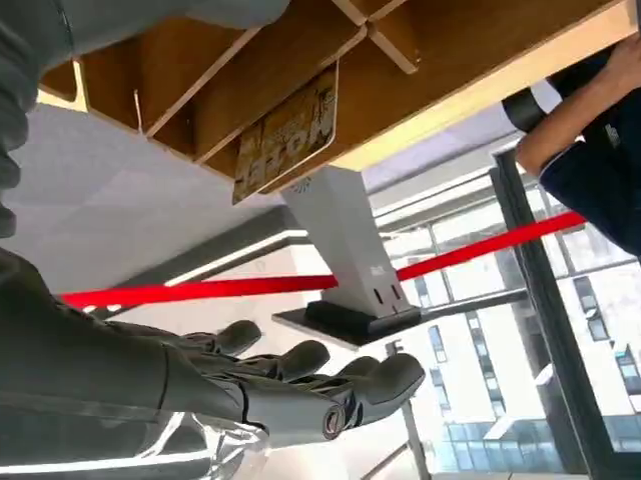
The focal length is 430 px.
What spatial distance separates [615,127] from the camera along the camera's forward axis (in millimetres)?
774

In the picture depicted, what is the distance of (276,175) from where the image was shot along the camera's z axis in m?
0.155

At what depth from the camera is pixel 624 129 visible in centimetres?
74.9

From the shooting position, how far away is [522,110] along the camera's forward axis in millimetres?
737

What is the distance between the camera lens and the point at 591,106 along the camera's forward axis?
729 mm

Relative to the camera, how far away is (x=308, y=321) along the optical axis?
1.171 metres

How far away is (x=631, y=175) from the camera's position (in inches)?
29.50

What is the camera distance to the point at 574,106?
0.743m
